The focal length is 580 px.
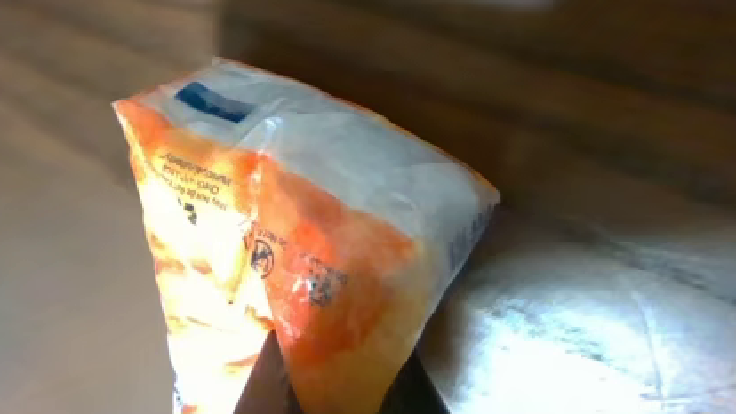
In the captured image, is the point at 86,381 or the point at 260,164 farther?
the point at 86,381

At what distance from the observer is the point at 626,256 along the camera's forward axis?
8.7cm

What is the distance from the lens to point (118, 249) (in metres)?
0.151

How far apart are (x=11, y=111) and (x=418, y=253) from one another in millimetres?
125

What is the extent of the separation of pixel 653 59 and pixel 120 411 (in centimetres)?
20.6

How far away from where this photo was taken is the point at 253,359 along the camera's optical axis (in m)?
0.093

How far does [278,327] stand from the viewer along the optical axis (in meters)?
0.076

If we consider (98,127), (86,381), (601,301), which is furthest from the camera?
(86,381)

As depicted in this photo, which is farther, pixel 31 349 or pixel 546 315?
pixel 31 349

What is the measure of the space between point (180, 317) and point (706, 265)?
0.264 feet

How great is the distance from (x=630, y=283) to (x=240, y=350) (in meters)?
0.060

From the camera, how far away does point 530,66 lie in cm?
7.8

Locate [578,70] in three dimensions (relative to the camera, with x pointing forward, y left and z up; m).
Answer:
(0.076, -0.027, 0.018)

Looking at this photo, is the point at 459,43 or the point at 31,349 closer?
the point at 459,43

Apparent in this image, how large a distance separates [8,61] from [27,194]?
4.4 centimetres

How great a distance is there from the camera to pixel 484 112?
8.5cm

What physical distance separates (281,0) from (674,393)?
8.7 cm

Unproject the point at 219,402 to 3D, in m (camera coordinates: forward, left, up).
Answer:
(0.102, 0.026, -0.034)

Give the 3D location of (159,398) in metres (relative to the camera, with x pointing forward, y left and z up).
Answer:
(0.186, 0.068, -0.062)

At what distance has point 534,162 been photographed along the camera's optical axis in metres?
0.086

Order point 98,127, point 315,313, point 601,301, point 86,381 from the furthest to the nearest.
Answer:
point 86,381 > point 98,127 > point 601,301 > point 315,313

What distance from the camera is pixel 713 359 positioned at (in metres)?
0.090

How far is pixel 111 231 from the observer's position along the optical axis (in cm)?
14.9
